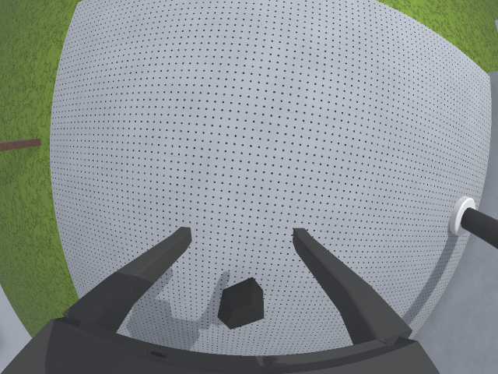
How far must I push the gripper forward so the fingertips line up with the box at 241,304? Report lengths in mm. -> I'd say 89 mm.
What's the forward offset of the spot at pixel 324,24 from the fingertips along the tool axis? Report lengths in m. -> 0.139 m ahead.
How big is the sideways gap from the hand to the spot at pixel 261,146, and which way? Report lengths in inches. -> Maybe 0.7 in right.
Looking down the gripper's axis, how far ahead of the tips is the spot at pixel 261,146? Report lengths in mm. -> About 144 mm.
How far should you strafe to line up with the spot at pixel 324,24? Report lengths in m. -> 0.117 m right, approximately.
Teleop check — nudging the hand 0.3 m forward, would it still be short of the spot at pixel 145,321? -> No
